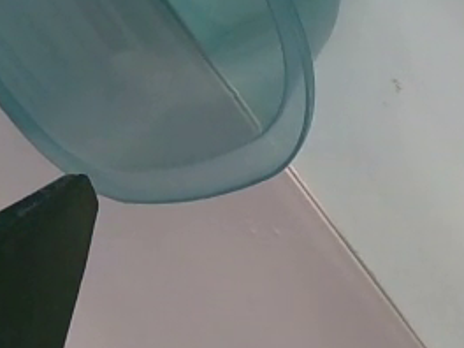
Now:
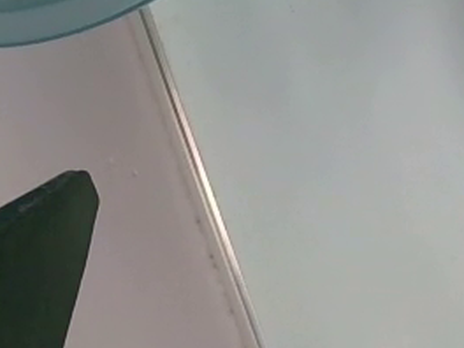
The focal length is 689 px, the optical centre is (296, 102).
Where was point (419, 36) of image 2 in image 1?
out of view
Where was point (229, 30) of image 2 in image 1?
[332, 125]
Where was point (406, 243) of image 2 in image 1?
out of view
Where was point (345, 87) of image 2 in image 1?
[455, 163]
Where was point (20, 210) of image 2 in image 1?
on the gripper
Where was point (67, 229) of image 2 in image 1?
on the gripper
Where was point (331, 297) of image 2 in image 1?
out of view
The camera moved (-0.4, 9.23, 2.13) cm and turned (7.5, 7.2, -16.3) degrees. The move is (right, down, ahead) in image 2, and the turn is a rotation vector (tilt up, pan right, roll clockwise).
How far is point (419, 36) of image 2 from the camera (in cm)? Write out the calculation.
In image 1: out of view, so can't triangulate
Estimated depth: about 27.5 cm
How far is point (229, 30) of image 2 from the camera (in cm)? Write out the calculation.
In image 1: (332, 125)
Lens distortion: small
Corrected for the turn = (332, 125) rotated by (-7.5, -7.2, 16.3) degrees = (225, 212)
Parallax in y = 212 - 30 = 182 px
Pixels from centre = 212 - 102 = 110 px
Depth = (focal length * move down - pixels from centre * move ahead) / parallax = (689 * 9.23 - 110 * 2.13) / 182 = (6359.47 - 234.3) / 182 = 6125.17 / 182 = 33.7 cm
